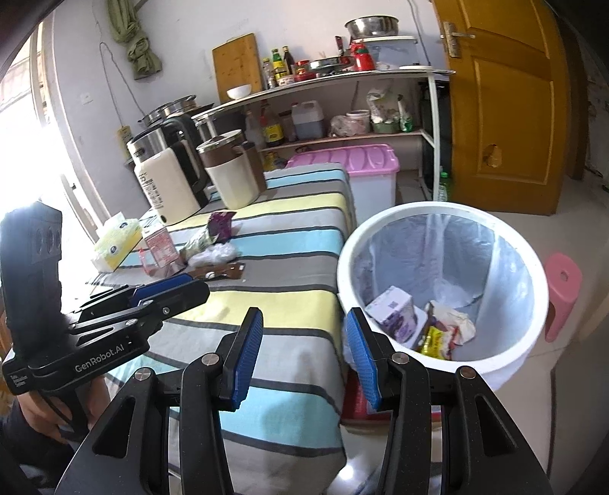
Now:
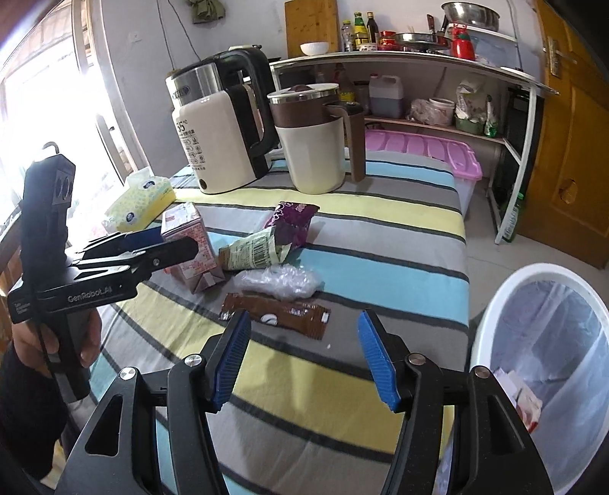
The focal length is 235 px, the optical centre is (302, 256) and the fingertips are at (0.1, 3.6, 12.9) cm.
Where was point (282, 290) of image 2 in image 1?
[215, 258]
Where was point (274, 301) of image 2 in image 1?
[212, 267]
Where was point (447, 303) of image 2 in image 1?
[319, 243]
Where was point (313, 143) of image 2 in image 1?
[229, 174]
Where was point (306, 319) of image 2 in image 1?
[230, 270]
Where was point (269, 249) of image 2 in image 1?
[206, 238]
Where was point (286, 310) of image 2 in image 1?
[220, 270]
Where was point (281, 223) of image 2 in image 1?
[212, 224]
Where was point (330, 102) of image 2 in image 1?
[236, 144]
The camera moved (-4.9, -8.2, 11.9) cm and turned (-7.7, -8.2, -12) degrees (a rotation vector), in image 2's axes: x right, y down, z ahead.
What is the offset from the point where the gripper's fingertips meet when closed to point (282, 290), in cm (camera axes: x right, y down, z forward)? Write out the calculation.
Same point in image 1: (215, 258)
Lens distortion: small
Corrected for the turn = (215, 258) rotated by (7.7, 8.2, 12) degrees = (255, 213)
Disparity in y = 213 - 290 = -77 px
Pixels from centre = 213 - 256 = -43 px
Depth = (focal length · move down - pixels from centre · move ahead) / disparity = (235 · (-8.2) - (-43) · 11.9) / (-77) = (-1927 - (-511.7)) / (-77) = -1415.3 / (-77) = 18.4 cm
Right of the camera = (x - centre x) · depth / focal length = (282 - 302) · 18.4 / 235 = -1.6 cm
Down from the camera = (y - centre y) · depth / focal length = (290 - 256) · 18.4 / 235 = 2.7 cm
Offset = (right, down, depth) - fingertips = (-1.6, 2.7, 18.4) - (0.1, 3.6, 12.9) = (-1.7, -0.9, 5.5) cm
Between the fingers? no
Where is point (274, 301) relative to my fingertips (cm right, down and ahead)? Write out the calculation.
Same point in image 1: (212, 267)
Lens distortion: small
Corrected for the turn = (212, 267) rotated by (7.7, 8.2, 12) degrees = (251, 221)
Disparity in y = 221 - 301 = -80 px
Pixels from centre = 221 - 256 = -35 px
Depth = (focal length · move down - pixels from centre · move ahead) / disparity = (235 · (-8.2) - (-35) · 11.9) / (-80) = (-1927 - (-416.5)) / (-80) = -1510.5 / (-80) = 18.9 cm
Right of the camera = (x - centre x) · depth / focal length = (274 - 302) · 18.9 / 235 = -2.3 cm
Down from the camera = (y - centre y) · depth / focal length = (301 - 256) · 18.9 / 235 = 3.6 cm
Offset = (right, down, depth) - fingertips = (-2.3, 3.6, 18.9) - (0.1, 3.6, 12.9) = (-2.4, 0.0, 6.0) cm
Between the fingers? no
